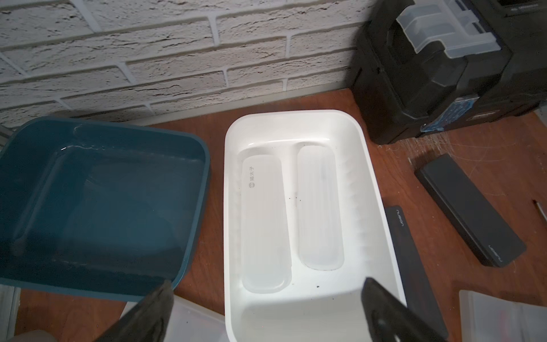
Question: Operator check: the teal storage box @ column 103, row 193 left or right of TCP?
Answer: Left.

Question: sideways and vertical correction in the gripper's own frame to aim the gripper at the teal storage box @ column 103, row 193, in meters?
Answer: Left 0.329 metres, then down 0.111 metres.

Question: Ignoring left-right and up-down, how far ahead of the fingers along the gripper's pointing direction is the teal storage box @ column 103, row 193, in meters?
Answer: Roughly 0.263 metres.

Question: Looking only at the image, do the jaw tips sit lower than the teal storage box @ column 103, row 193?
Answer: Yes.

